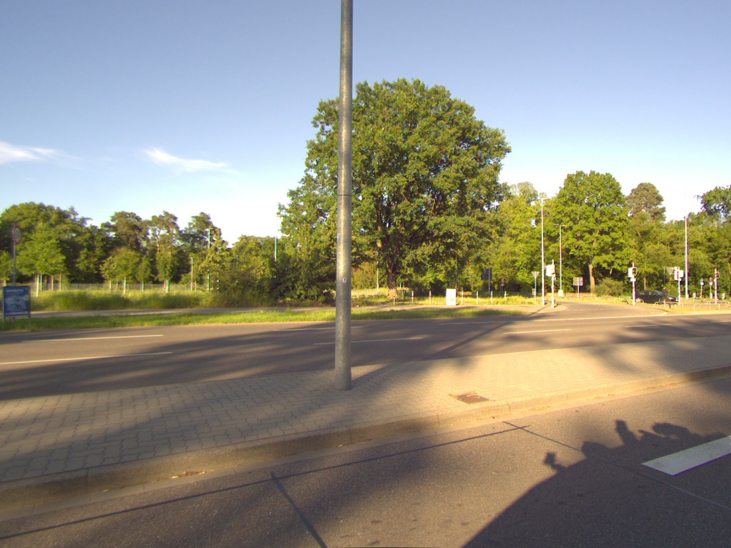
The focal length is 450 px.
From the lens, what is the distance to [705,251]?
71397mm

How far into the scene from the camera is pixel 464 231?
37.4 metres

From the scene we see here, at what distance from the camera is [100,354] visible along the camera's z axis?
27.3 feet

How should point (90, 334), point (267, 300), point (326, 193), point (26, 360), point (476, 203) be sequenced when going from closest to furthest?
1. point (26, 360)
2. point (90, 334)
3. point (267, 300)
4. point (476, 203)
5. point (326, 193)

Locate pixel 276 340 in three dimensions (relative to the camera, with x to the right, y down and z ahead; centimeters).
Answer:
(-203, 147, 1043)

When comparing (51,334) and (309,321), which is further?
(309,321)

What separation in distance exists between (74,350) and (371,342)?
19.1ft

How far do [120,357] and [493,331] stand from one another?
905cm

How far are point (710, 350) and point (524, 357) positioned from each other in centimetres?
434

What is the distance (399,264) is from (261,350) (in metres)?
35.1

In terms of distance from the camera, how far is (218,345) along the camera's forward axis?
31.7ft

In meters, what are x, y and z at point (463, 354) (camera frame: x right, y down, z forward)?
(1.72, 1.34, 7.76)

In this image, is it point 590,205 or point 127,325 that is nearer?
point 127,325

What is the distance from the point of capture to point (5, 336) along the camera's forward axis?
11.0 metres

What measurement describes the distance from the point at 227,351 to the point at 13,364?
10.7 feet

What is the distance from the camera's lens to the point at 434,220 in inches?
1529

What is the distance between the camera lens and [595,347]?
28.7 ft

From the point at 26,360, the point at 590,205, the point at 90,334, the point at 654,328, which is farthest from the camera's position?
the point at 590,205

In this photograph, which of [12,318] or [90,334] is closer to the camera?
[90,334]

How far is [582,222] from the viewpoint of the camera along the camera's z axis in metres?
74.0

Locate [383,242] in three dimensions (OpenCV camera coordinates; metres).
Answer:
(1.82, -3.11, 45.61)

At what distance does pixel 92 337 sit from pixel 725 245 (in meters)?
85.2

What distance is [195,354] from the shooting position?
27.6ft
